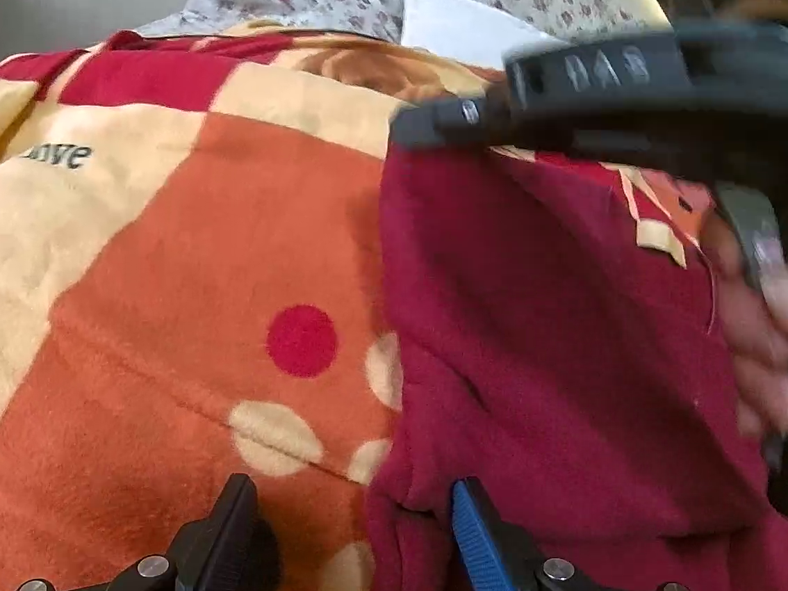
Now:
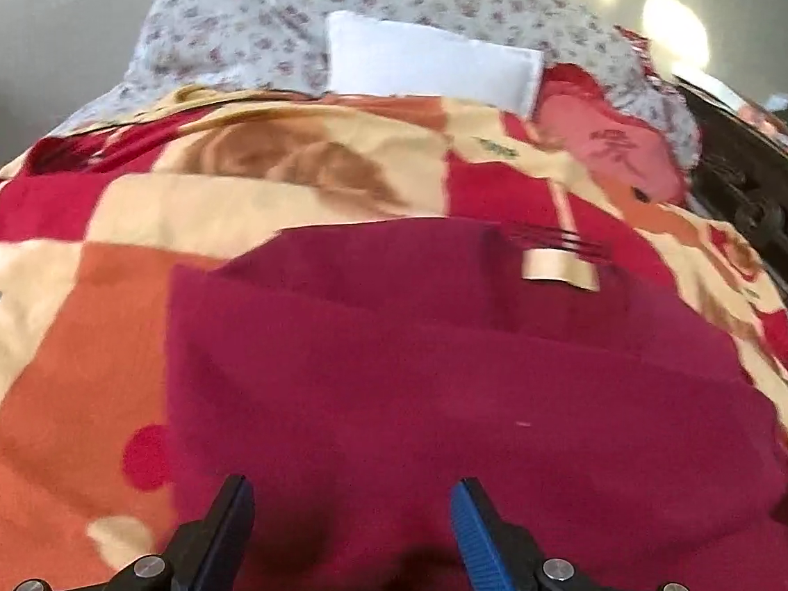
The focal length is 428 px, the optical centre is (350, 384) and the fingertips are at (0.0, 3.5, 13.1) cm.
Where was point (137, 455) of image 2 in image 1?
[288, 336]
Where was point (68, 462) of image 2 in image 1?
[188, 335]
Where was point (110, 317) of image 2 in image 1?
[241, 190]
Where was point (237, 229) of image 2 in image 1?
[384, 134]
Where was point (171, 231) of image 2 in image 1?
[314, 119]
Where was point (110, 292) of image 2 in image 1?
[241, 166]
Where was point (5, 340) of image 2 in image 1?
[99, 194]
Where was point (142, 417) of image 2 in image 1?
[294, 296]
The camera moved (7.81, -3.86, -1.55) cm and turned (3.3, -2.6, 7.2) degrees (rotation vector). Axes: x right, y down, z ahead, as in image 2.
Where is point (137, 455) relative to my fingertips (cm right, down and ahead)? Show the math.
Match in image 1: (288, 336)
Lens distortion: too large to triangulate
Depth ~ 17.6 cm
Right of the camera ~ -9.7 cm
Down from the camera ~ 3.3 cm
Offset = (right, down, depth) - fingertips = (-9.7, 3.3, 17.6) - (0.0, 3.5, 13.1) = (-9.7, -0.2, 4.5) cm
Between the fingers? no
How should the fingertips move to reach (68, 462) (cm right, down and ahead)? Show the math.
Match in image 1: (188, 335)
Lens distortion: too large to triangulate
Depth ~ 16.4 cm
Right of the camera ~ -13.0 cm
Down from the camera ~ 3.6 cm
Offset = (right, down, depth) - fingertips = (-13.0, 3.6, 16.4) - (0.0, 3.5, 13.1) = (-13.0, 0.1, 3.3) cm
Between the fingers? no
